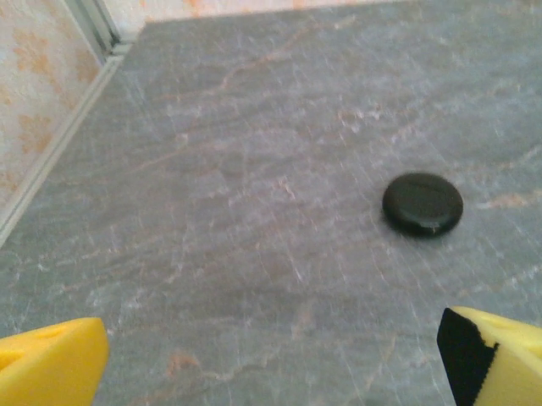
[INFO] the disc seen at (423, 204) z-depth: 212 mm.
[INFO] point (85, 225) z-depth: 266 mm.
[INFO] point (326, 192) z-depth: 251 mm.
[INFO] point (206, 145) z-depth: 300 mm.
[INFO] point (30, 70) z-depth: 390 mm.
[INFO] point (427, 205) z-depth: 211 mm.
